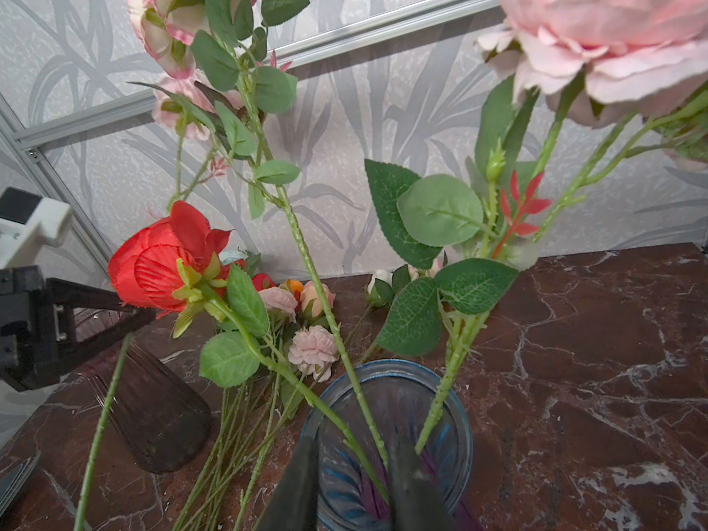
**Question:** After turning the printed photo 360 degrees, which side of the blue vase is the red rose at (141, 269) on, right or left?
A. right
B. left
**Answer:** B

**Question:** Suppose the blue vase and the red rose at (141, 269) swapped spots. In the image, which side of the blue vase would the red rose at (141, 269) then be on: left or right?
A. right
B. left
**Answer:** A

